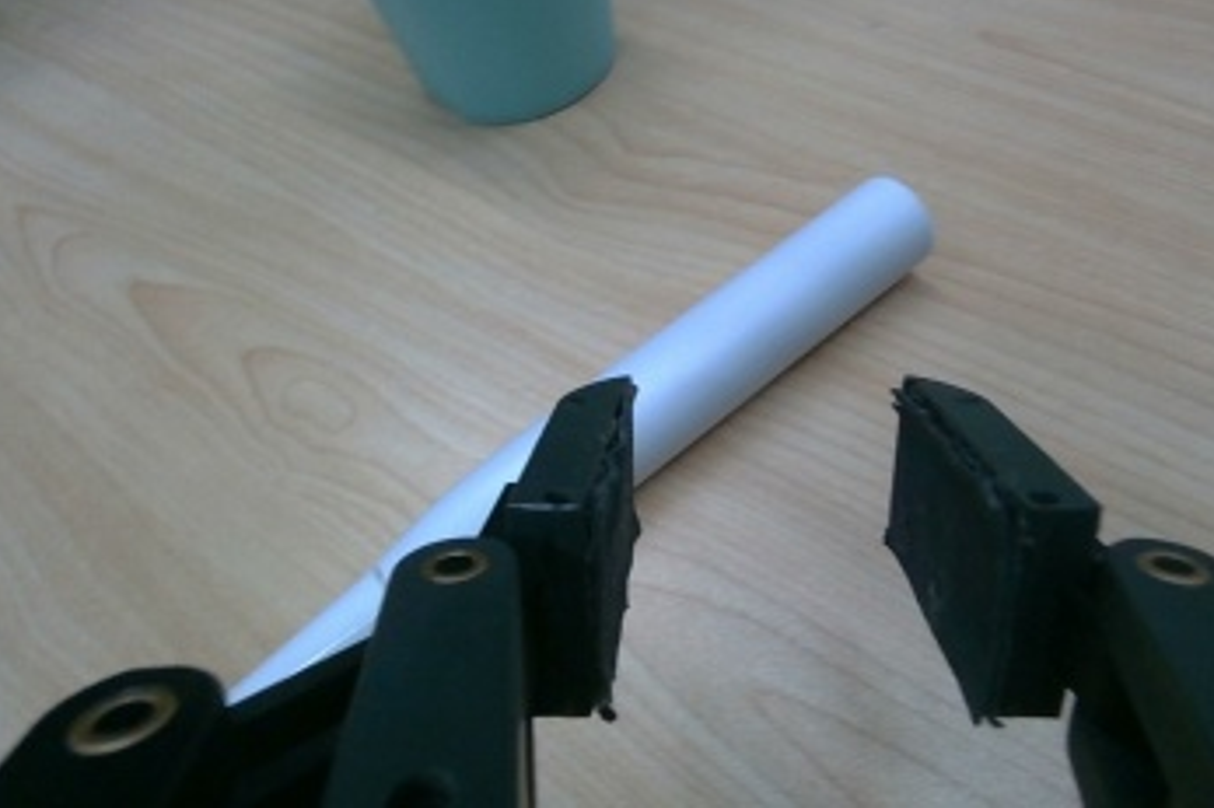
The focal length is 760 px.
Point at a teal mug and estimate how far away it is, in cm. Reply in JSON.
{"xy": [505, 33], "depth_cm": 23.3}
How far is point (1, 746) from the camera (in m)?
0.16
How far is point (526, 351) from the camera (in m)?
0.20
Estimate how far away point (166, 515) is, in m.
0.18
